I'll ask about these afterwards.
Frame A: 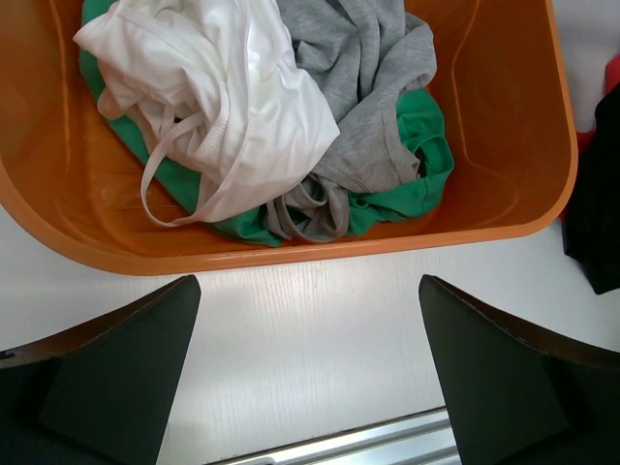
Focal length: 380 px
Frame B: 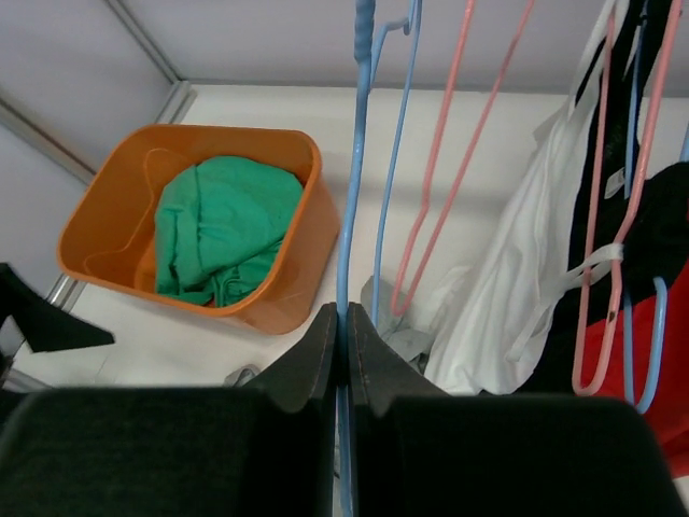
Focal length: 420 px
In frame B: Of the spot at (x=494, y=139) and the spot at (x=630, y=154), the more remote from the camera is the spot at (x=494, y=139).
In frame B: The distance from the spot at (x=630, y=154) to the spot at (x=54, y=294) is 0.894 metres.
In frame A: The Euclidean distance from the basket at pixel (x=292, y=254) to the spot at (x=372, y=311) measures 0.217 metres.
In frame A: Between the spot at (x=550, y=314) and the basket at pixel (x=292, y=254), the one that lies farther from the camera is the spot at (x=550, y=314).
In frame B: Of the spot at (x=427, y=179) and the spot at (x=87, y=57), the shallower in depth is the spot at (x=427, y=179).
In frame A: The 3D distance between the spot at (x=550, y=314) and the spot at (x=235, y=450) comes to 0.412 metres.
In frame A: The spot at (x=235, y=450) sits 0.345 metres from the camera.
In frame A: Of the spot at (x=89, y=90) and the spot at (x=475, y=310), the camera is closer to the spot at (x=475, y=310).
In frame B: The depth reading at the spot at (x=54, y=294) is 0.773 metres.
